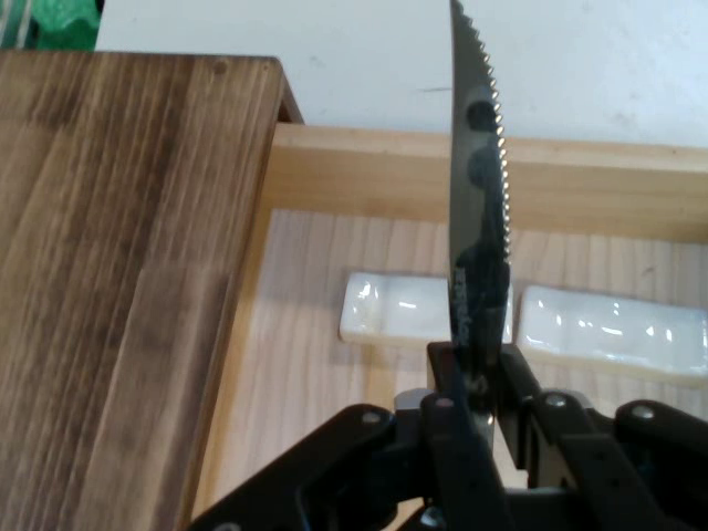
**Depth-wise, which is further back, the surface at <481, 506> or the surface at <358, 145>? Tell me briefly.**
The surface at <358, 145> is deeper.

**i need the depth for the surface at <295, 211>
Tell me briefly.**
Close to 46.7 centimetres.

**Find which of the surface at <232, 228> and the serrated blade @ <478, 177> lies farther from the camera. Tell me briefly.**
The surface at <232, 228>, it's more distant.

